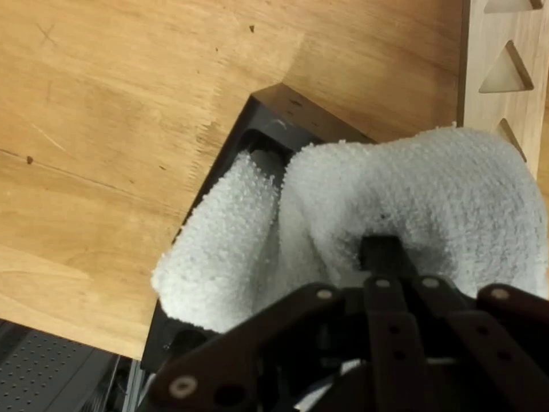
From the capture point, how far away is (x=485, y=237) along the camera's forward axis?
14.7 cm

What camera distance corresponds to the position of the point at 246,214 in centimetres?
17.9

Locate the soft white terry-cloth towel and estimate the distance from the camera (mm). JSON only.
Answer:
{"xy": [471, 188], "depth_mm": 148}

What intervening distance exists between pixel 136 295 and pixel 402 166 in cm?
27.5

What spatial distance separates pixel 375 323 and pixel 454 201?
0.233 ft

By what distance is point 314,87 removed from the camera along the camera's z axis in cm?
29.0

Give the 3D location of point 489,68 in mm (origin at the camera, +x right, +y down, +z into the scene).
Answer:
(138, -89, 261)

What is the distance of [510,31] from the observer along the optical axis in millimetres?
253

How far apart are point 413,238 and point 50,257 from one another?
31.0 cm

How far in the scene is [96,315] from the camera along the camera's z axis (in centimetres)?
36.9

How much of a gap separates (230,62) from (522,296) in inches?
9.40

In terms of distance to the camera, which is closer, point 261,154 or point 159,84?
point 261,154

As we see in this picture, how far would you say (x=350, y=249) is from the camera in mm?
160

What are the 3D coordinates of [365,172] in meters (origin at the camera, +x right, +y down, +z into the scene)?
(0.035, -0.013, 0.158)

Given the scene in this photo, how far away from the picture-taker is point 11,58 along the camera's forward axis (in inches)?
12.15

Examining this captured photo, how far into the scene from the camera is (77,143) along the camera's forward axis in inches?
12.70

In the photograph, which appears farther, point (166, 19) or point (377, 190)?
point (166, 19)

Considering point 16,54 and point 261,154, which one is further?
point 16,54
